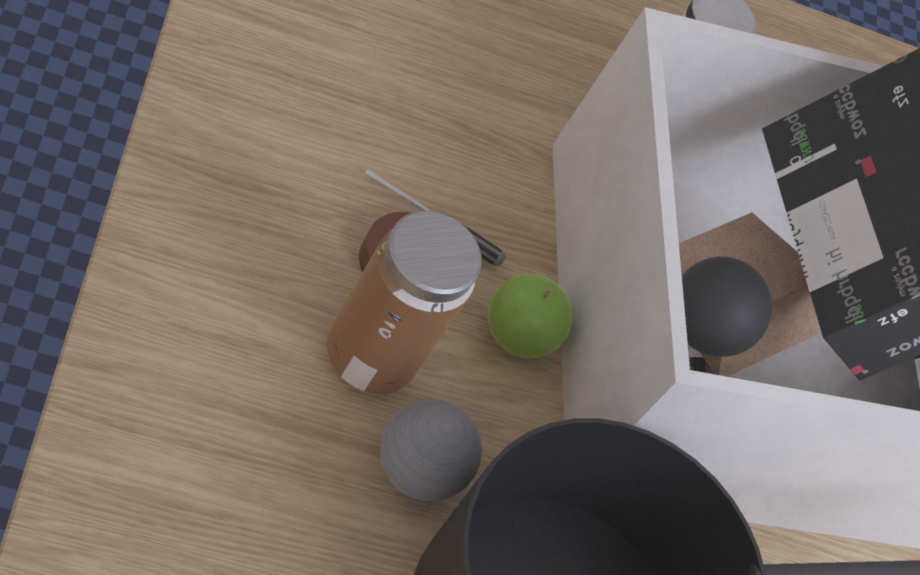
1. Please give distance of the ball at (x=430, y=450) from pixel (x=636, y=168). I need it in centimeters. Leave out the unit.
24.3
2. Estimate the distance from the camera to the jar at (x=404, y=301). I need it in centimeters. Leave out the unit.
105.8
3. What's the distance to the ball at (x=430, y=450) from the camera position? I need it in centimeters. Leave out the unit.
107.8
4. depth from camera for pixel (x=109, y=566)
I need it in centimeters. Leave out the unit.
103.2
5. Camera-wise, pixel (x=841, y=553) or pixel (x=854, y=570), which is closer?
pixel (x=854, y=570)
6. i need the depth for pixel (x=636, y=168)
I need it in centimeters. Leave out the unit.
115.6
